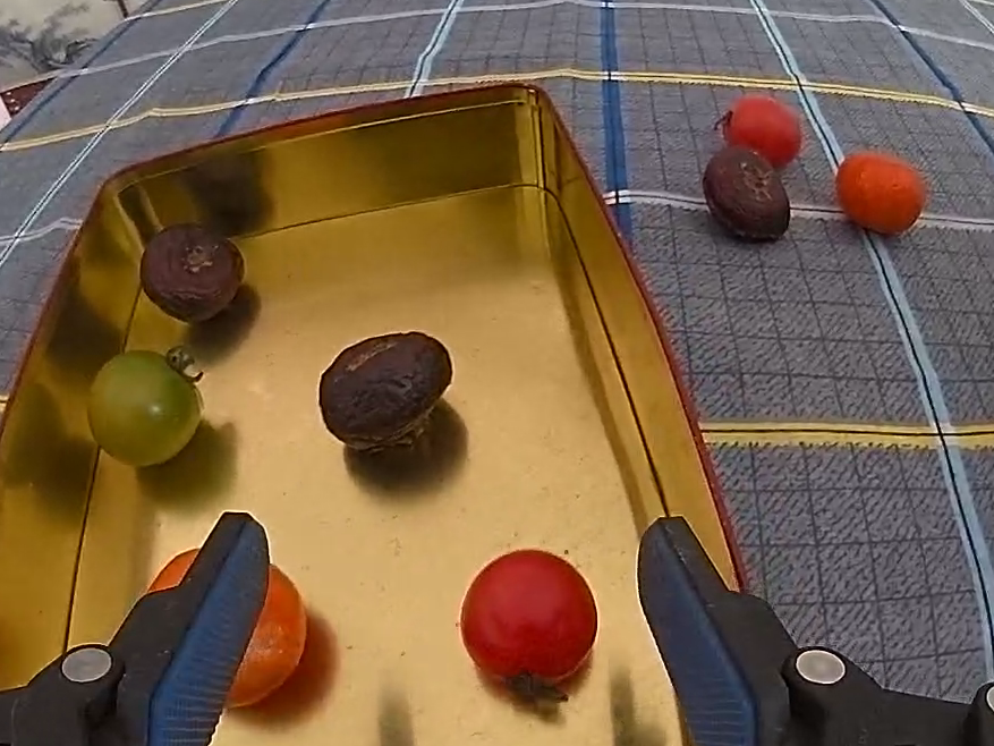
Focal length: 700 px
Input: If the image were mistakenly rotated a full 360 degrees, which side of centre would the orange at (x=884, y=196) land on, right or left?
Output: right
Input: For someone opposite the camera, to bring the dark fruit at (x=380, y=390) closer to the red tomato at (x=532, y=611), should I say move it to your left or right?
Output: left
Input: With the origin at the dark fruit at (x=380, y=390) and x increasing to the left in the image, is the orange at (x=884, y=196)'s x coordinate positive or negative?
Output: negative
Input: Which of the red tomato at (x=532, y=611) or the orange at (x=884, y=196) would a ball rolled straight from the camera at constant speed hit first, if aimed at each in turn?
Output: the red tomato
